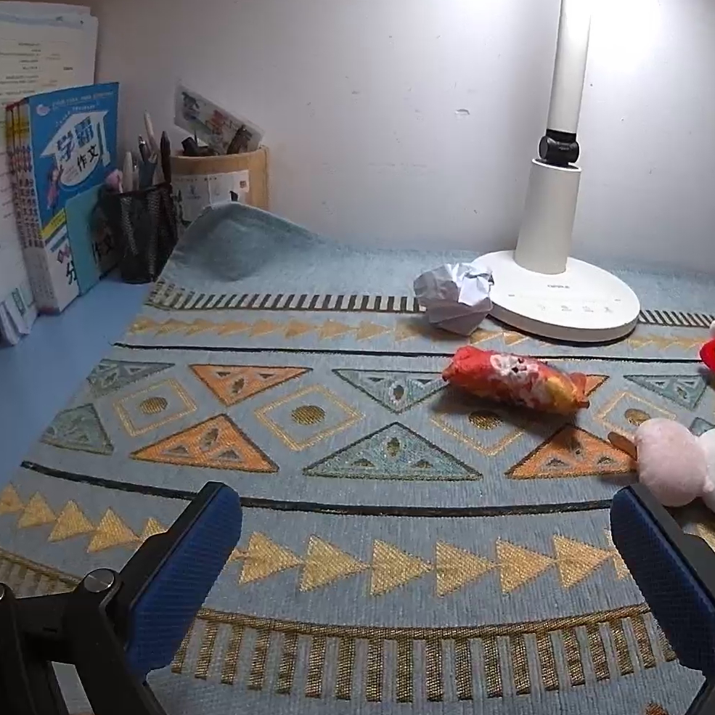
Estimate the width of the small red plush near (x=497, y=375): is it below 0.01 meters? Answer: No.
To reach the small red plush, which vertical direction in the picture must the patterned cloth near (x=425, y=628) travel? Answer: Up.
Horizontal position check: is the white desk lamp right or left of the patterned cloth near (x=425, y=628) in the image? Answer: Right.
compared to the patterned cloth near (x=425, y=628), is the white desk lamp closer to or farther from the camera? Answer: Farther.
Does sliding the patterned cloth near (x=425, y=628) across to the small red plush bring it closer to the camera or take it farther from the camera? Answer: Farther.
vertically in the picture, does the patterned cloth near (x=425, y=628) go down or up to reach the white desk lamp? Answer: Up.
